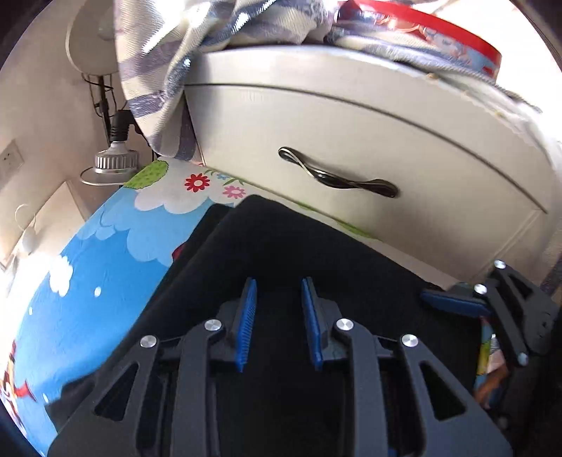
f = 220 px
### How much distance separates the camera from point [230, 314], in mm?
87 millimeters

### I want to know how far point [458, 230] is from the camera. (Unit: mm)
183 millimeters

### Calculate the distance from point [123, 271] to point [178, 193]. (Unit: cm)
13 centimeters

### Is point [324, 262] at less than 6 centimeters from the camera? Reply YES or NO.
NO

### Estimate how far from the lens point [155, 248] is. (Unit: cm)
22 centimeters

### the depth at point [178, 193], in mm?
276 millimeters

